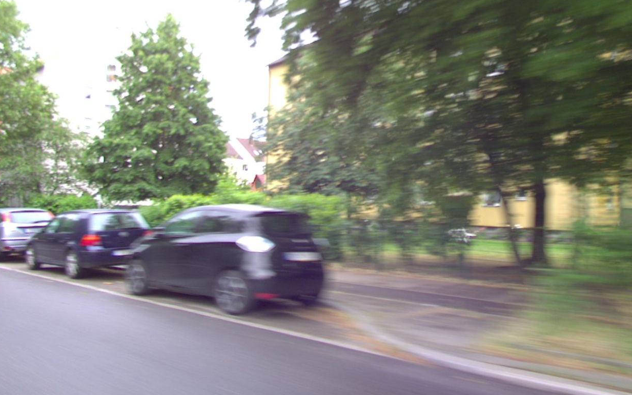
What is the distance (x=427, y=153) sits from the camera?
14182mm

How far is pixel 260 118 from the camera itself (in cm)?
2519

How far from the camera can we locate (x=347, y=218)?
1531 cm

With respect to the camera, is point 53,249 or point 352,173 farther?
point 352,173

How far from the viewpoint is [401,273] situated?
43.4 feet

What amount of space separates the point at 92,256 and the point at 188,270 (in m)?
3.88

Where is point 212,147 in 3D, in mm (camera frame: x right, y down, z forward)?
(-6259, -2905, 31152)

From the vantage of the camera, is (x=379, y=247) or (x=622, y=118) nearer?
(x=622, y=118)

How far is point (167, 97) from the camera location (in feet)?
108

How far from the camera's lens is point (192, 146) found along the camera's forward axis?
31033mm

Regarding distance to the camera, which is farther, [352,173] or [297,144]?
[297,144]

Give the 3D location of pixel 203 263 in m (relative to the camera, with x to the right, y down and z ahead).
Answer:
(-1.62, 0.94, 7.46)

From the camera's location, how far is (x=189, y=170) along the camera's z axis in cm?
3139

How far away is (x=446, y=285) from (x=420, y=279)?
108 centimetres

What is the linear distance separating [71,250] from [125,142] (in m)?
19.8

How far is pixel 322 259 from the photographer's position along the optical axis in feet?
24.4

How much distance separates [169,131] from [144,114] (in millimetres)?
2511

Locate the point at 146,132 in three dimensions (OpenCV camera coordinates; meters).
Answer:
(-9.96, -3.73, 30.38)

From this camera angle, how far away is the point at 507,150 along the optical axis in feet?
36.7

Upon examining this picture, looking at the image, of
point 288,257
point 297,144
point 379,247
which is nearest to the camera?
point 288,257

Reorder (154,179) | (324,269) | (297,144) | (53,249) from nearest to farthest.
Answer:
(324,269), (53,249), (297,144), (154,179)

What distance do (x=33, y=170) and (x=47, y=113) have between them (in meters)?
5.69

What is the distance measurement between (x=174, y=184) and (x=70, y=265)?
21779mm
